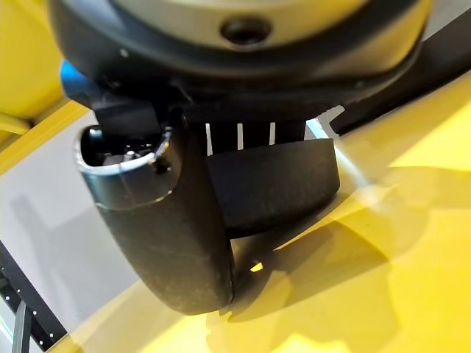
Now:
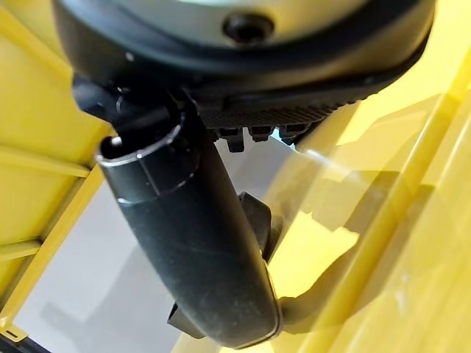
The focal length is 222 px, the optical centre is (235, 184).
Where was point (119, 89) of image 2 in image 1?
on the gripper
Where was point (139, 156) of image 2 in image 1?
moved
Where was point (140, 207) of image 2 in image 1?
on the gripper
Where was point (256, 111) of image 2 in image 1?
on the gripper
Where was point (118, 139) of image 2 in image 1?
on the gripper
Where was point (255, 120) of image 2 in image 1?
on the gripper
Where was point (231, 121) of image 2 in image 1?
on the gripper
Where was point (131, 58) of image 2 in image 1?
on the gripper
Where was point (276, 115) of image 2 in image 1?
on the gripper
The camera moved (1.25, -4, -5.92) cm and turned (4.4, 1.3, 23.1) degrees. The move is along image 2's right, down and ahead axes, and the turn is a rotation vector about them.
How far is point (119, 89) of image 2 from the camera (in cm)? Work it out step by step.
Match in image 1: it moves with the camera, so can't triangulate
Depth by eye ~ 5.3 cm
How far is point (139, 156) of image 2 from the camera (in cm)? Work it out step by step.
Match in image 1: it moved, so can't triangulate
Depth by eye ~ 5.5 cm
